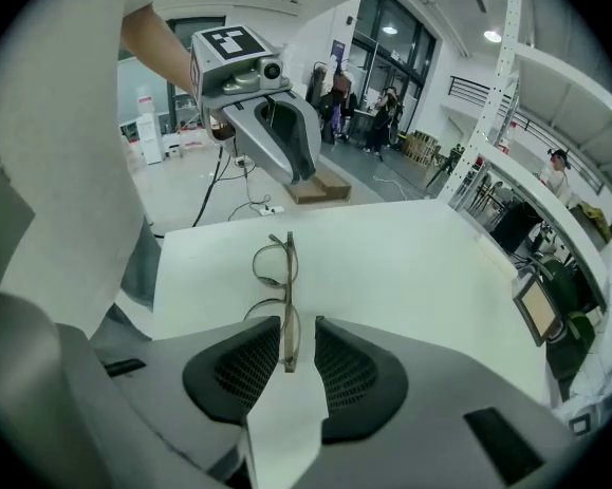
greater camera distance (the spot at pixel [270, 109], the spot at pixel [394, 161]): the spot at pixel [394, 161]
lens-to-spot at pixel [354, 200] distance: 173.1 centimeters
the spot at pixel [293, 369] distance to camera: 11.4 centimeters
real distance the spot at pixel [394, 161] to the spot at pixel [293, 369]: 368.7 centimeters
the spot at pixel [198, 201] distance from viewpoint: 147.4 centimeters
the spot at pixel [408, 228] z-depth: 29.1 centimeters
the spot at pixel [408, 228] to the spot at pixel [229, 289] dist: 32.6 centimeters
